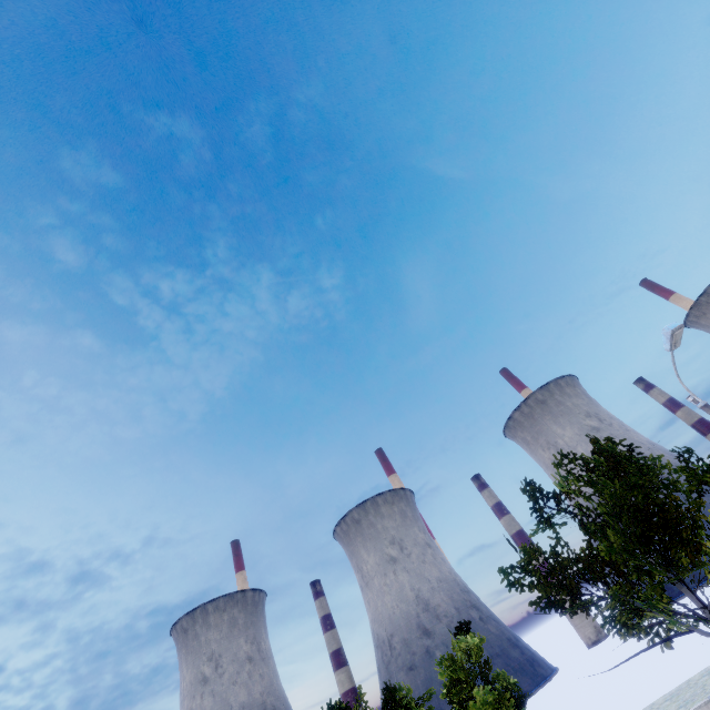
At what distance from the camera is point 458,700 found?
43.3 ft

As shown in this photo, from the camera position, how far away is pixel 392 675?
68500 millimetres

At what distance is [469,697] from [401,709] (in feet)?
12.9

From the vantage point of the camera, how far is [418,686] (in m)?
63.6

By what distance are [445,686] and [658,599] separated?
28.0 ft

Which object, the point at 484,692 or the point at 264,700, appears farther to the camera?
the point at 264,700

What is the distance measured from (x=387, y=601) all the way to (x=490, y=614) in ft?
71.5

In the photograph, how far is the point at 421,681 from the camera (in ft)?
209

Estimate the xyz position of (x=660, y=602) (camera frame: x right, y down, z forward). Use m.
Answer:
(10.12, 8.21, 11.76)

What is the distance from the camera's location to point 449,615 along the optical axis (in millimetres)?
70875

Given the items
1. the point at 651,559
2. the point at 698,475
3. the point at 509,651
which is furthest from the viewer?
the point at 509,651

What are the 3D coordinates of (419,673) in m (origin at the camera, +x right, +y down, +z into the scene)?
(11.84, 58.17, 64.75)

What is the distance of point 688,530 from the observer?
9875 millimetres

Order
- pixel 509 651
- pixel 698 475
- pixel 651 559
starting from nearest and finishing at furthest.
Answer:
pixel 698 475, pixel 651 559, pixel 509 651

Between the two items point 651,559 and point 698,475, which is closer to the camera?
point 698,475

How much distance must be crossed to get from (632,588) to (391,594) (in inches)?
3019

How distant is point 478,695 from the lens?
43.6 ft

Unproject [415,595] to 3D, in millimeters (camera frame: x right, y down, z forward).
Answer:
(12720, 50531, 74688)

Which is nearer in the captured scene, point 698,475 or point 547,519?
point 698,475

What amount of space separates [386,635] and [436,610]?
1171cm

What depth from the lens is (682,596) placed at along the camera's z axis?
58.1 m

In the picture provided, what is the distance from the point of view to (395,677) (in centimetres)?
6750

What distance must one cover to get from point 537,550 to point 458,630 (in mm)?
4865
